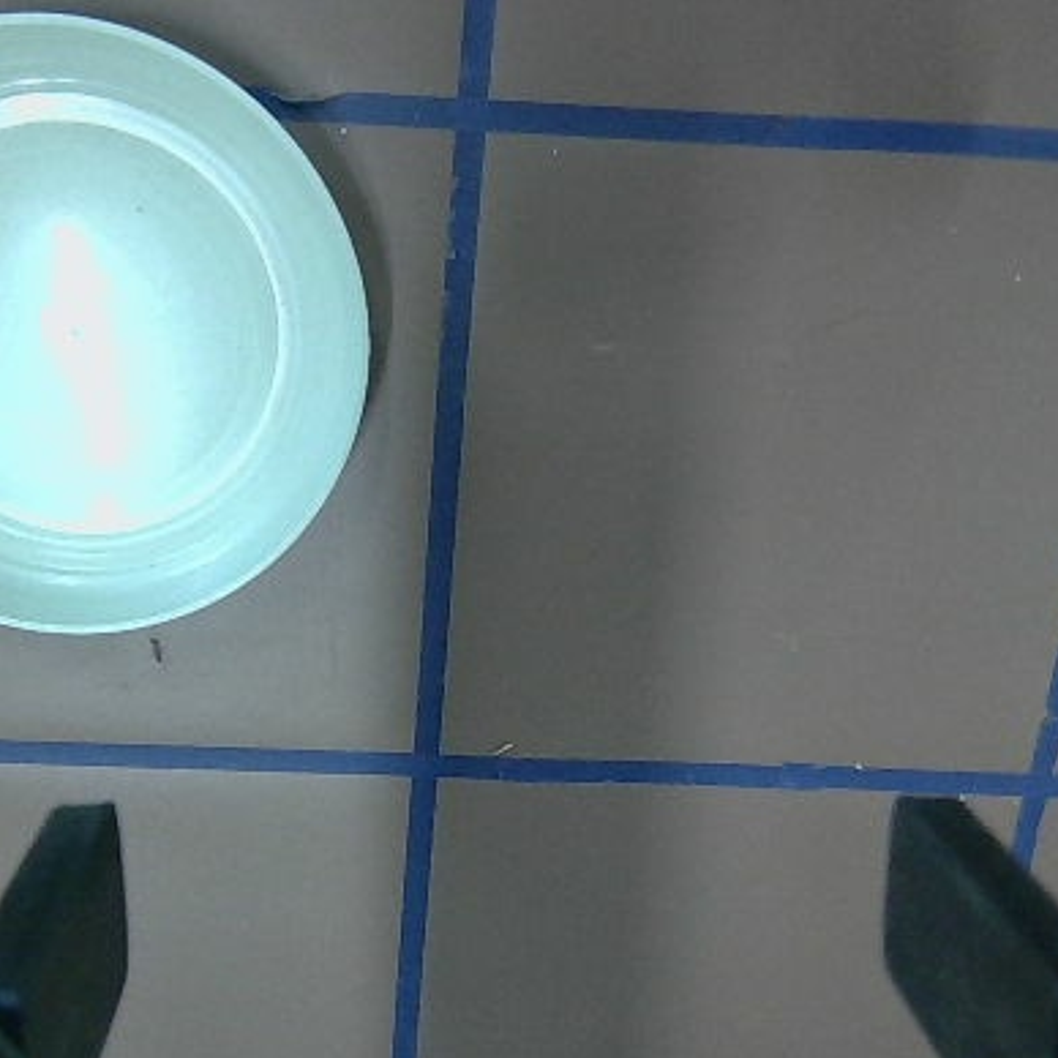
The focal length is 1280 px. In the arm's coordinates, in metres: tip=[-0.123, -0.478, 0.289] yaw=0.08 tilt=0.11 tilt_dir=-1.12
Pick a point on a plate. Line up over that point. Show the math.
Plate: pixel (53, 295)
Where the gripper would land: (430, 374)
Error right in the picture ≈ -0.123 m
Error up in the picture ≈ 0.030 m
Picture right, in the arm's axes = (cos(yaw), sin(yaw)) = (cos(0.08), sin(0.08)) = (0.997, 0.080)
Picture up, in the arm's axes = (-sin(yaw), cos(yaw)) = (-0.080, 0.997)
Move = error right * picture right + error up * picture up = -0.123 * (0.997, 0.080) + 0.030 * (-0.080, 0.997) = (-0.125, 0.020) m
Target = tip + move = (-0.123, -0.478) + (-0.125, 0.020) = (-0.248, -0.458) m
Distance to move = sqrt((-0.125)^2 + 0.020^2) = 0.127 m
Lined up already (within 0.02 m)? 0.127 >= 0.02, so no
